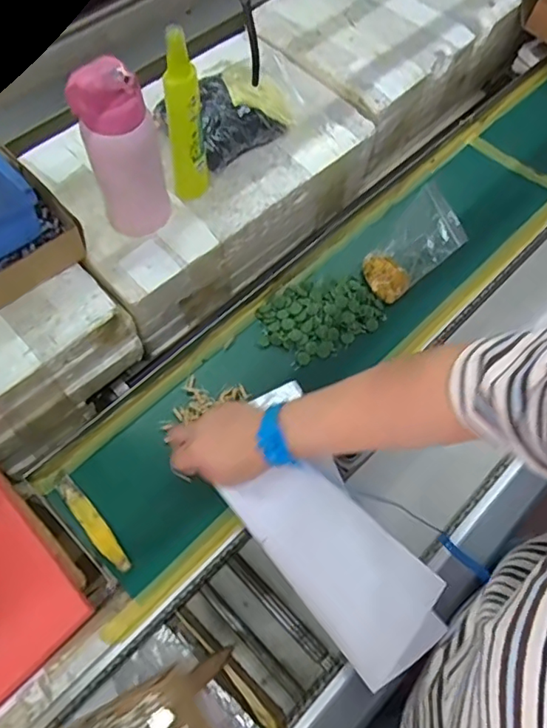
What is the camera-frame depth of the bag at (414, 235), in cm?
70.4
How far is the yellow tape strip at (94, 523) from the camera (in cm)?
59.5
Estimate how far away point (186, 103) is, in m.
0.629
